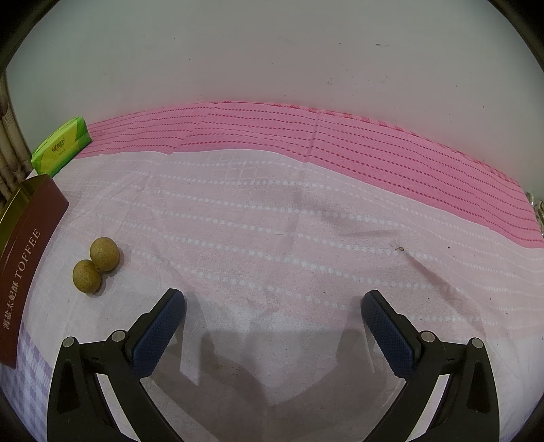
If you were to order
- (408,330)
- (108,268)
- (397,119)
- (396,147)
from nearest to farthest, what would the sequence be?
(408,330) < (108,268) < (396,147) < (397,119)

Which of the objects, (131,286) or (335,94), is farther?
(335,94)

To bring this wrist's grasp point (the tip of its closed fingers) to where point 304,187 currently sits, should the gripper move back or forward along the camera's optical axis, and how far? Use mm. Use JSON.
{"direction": "forward", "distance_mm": 26}

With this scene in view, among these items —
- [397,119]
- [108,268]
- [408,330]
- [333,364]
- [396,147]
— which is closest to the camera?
[408,330]

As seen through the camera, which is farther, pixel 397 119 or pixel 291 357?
pixel 397 119

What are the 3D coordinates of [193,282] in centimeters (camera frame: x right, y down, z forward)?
(-4.8, 3.1, 11.7)

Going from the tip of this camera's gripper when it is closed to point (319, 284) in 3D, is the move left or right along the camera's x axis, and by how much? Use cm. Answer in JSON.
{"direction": "right", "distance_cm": 2.5}

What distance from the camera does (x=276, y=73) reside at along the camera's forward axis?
23.5cm

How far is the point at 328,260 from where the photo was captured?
0.12m

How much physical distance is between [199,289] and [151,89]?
376mm

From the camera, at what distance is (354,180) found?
170 mm

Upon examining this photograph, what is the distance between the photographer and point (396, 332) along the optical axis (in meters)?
0.07

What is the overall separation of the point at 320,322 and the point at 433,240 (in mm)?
121

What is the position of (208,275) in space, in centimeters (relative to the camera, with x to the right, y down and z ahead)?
(-3.9, 2.6, 12.0)

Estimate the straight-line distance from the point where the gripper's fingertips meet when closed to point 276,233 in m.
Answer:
0.04

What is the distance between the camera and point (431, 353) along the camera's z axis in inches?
1.90

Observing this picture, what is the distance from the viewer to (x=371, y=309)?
91 mm

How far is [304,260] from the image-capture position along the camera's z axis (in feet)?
0.40

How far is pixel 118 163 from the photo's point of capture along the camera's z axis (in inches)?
7.81

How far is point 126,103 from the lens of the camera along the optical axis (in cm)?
29.1

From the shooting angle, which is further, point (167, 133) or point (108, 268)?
point (167, 133)

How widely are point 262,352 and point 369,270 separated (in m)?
0.08

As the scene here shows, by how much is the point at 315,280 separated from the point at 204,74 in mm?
331

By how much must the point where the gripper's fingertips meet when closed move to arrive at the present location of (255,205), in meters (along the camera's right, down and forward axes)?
(-0.014, -0.055, 0.022)

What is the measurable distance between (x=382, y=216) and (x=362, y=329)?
3.25 inches

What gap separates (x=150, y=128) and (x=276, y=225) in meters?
0.27

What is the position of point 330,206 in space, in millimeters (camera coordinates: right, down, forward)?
(41, -17, 144)
